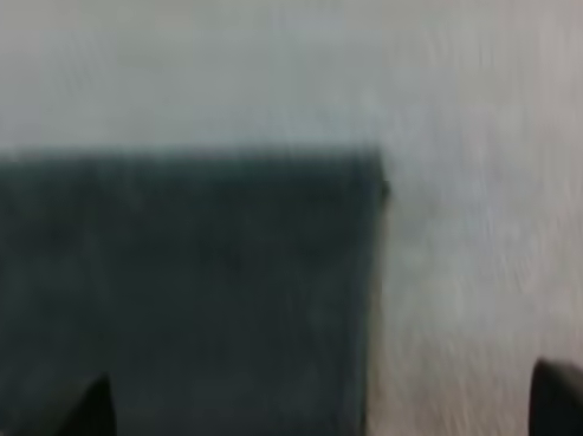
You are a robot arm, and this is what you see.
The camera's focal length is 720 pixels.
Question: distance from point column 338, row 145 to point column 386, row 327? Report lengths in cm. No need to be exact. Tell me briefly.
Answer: Just about 9 cm.

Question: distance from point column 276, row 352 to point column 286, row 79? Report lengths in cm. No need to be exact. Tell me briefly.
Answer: Just about 14 cm.

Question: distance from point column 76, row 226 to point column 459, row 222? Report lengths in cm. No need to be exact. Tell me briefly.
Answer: Just about 18 cm.

